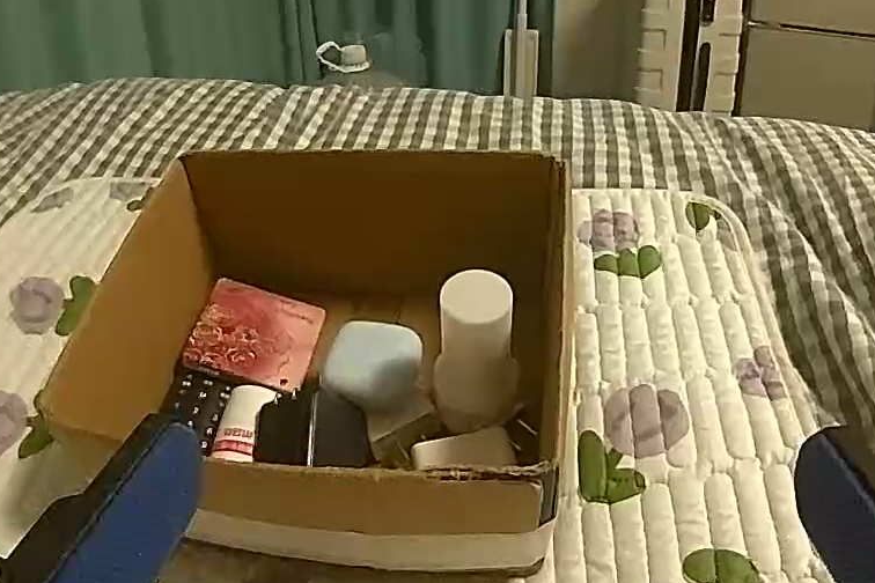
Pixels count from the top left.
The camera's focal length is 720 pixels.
Width across the upright white bottle at (x=473, y=344), please. The upright white bottle at (x=473, y=344): about 3.4 centimeters.
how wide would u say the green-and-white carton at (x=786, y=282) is I can't see the green-and-white carton here.
Give a pixel on an open cardboard box, and its distance along the optical axis in centimetres. (x=376, y=500), 24.7 centimeters
Point to a pale blue case. (x=370, y=362)
